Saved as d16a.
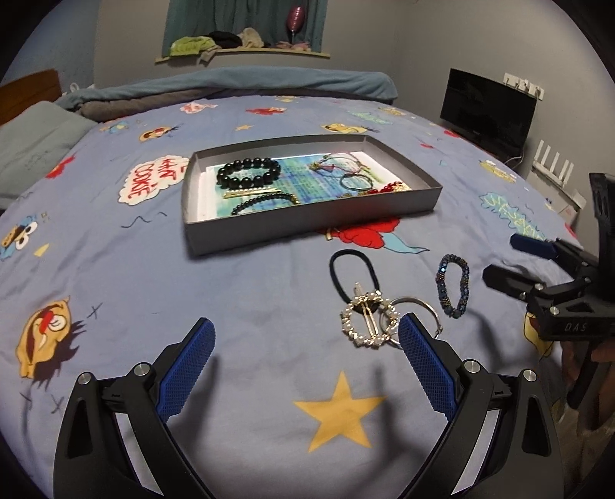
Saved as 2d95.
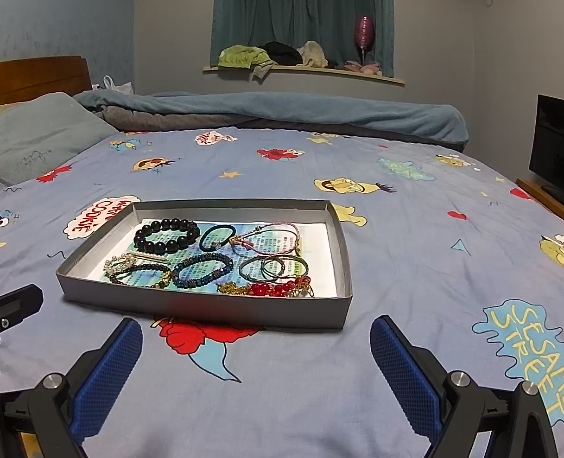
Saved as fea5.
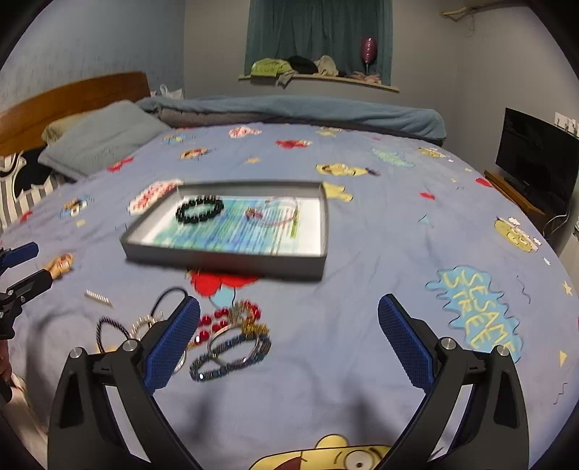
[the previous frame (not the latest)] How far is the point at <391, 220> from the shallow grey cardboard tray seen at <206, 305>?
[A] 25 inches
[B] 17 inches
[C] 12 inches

[C]

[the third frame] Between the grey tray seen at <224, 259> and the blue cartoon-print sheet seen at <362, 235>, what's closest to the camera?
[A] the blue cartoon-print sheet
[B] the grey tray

[B]

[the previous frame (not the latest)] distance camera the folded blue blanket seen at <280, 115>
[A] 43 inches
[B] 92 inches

[A]

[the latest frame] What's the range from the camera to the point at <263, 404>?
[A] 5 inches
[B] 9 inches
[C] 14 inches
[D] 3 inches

[A]

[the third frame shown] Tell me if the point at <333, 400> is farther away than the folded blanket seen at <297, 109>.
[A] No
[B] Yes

[A]

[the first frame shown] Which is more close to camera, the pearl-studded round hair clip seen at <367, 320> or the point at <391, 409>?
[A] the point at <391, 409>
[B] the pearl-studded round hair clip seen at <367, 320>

[A]

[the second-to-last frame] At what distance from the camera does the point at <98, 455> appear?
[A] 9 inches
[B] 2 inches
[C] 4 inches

[C]

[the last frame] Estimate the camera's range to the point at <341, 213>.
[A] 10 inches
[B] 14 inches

[B]

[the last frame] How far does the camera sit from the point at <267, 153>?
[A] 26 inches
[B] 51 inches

[A]

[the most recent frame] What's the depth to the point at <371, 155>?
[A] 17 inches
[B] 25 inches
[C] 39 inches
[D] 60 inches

[B]

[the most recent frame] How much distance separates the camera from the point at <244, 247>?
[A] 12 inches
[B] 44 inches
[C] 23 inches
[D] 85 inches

[A]

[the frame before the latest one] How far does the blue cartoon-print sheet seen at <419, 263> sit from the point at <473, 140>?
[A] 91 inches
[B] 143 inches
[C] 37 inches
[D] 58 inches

[A]

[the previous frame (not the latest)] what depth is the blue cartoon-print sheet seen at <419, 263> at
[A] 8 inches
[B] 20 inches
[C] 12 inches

[C]

